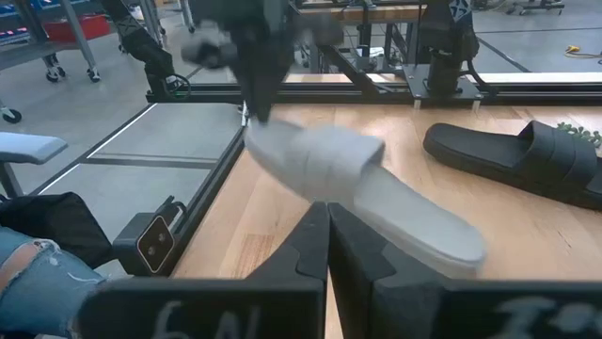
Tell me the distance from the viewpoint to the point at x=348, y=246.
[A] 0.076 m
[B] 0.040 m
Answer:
[A] 0.076 m
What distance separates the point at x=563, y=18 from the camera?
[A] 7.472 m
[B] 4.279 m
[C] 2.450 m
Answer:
[B] 4.279 m
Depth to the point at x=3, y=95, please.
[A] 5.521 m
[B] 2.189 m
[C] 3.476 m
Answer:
[C] 3.476 m
